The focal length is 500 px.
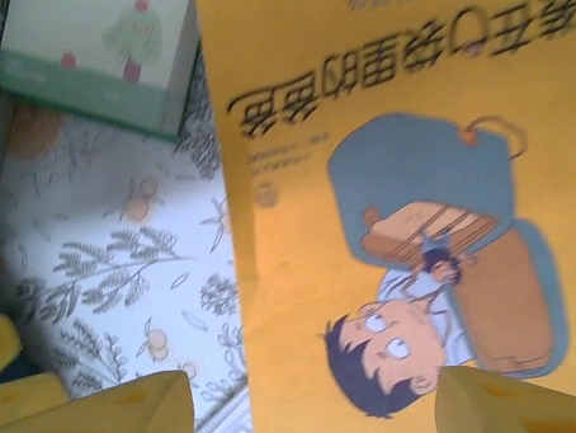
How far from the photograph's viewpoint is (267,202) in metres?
0.187

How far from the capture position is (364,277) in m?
0.178

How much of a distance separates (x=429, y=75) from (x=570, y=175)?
0.186 ft

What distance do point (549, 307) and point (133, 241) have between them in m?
0.172

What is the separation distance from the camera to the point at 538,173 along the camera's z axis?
0.521ft

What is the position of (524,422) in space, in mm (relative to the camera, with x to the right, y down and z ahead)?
(33, 29, 69)

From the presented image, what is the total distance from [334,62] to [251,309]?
0.316ft

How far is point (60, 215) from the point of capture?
0.793 feet

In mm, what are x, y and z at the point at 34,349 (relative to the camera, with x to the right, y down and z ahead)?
(-125, 66, 251)

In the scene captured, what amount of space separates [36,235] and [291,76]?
0.154m

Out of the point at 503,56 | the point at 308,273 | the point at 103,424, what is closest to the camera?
the point at 103,424

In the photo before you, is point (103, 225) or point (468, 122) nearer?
point (468, 122)

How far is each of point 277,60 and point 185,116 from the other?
5.5 centimetres

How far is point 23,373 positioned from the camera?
23.3 centimetres

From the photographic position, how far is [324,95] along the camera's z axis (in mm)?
178

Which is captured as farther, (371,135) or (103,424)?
(371,135)

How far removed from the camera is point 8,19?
0.224m

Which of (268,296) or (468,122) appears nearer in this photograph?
(468,122)

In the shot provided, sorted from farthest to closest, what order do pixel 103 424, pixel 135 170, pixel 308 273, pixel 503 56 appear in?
pixel 135 170 → pixel 308 273 → pixel 503 56 → pixel 103 424

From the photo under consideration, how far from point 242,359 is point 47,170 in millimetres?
131

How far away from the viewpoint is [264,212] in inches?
7.37

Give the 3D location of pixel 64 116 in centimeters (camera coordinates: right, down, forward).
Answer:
(-10.7, -4.8, 23.8)

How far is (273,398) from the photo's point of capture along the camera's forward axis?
0.189 m
